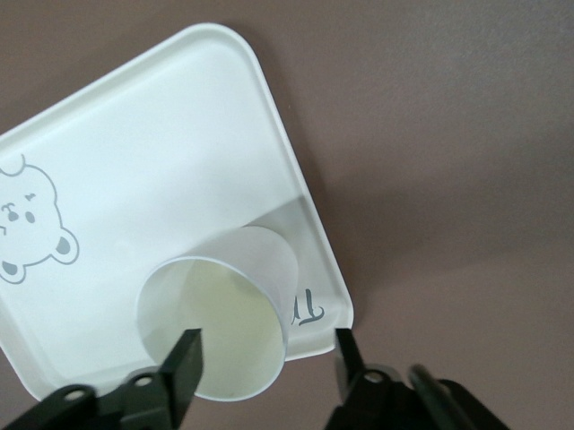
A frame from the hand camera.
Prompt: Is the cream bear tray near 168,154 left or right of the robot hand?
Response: Pretty sure it's left.

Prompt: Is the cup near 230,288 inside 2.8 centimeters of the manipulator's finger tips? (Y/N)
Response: N.

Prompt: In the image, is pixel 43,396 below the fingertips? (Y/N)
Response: Y.

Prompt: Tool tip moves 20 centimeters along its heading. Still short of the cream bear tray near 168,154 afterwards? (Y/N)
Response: N.

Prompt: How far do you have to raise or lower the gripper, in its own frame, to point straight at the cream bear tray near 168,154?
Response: Move the gripper 9.2 centimeters up.

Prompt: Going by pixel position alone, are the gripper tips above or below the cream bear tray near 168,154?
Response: In the picture, the gripper tips are below the cream bear tray near 168,154.

